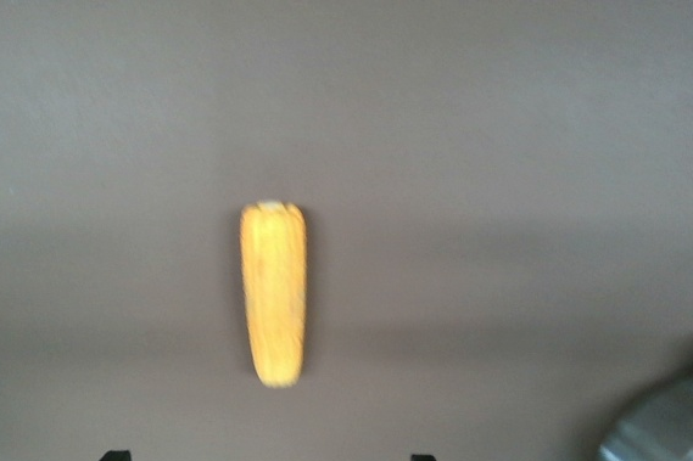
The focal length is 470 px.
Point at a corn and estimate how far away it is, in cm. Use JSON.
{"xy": [272, 224], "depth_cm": 36.0}
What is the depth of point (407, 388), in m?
0.444
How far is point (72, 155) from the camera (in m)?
0.392
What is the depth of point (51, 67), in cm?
37.3
